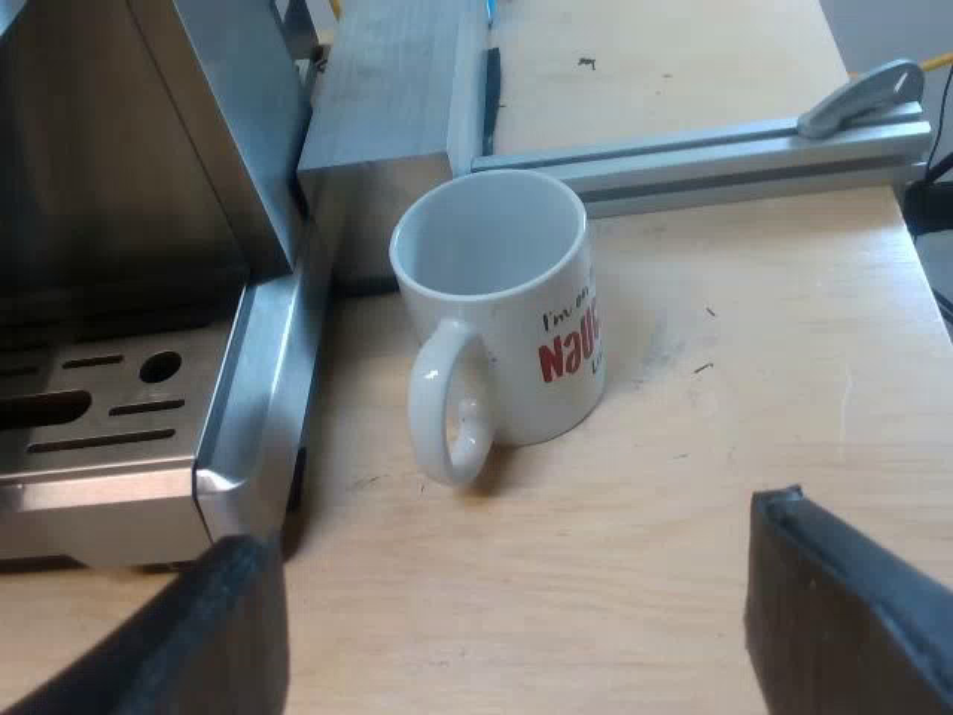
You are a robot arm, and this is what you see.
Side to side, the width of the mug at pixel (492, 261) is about 8cm.
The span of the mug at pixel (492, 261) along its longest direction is 12cm.
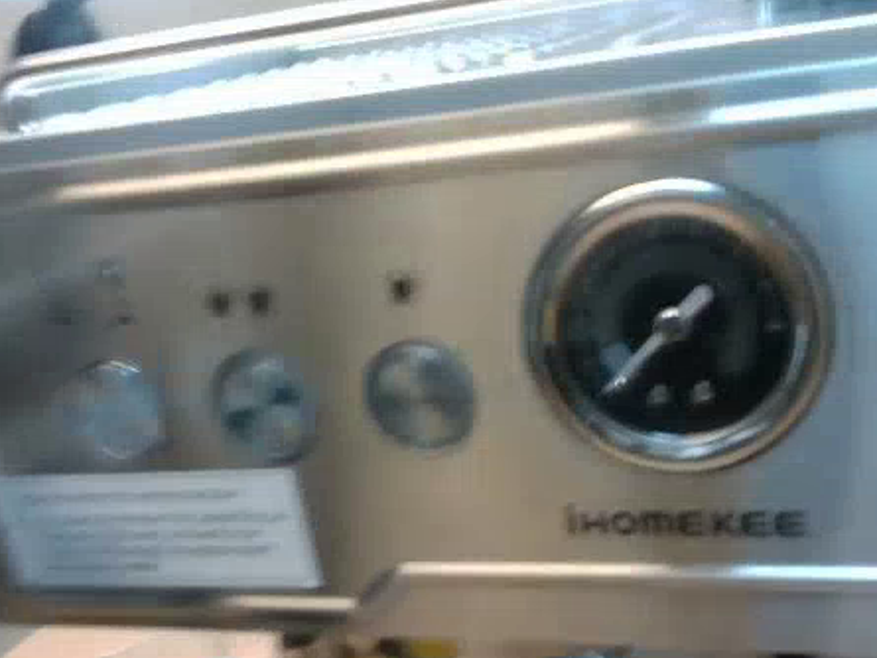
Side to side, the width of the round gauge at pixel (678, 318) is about 5cm.
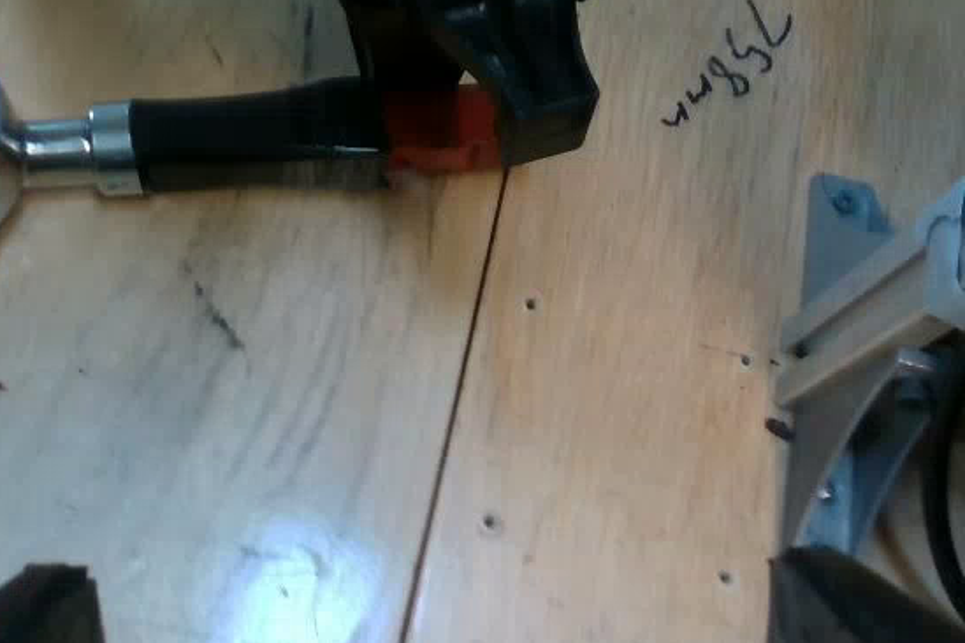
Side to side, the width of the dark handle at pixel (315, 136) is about 3cm.
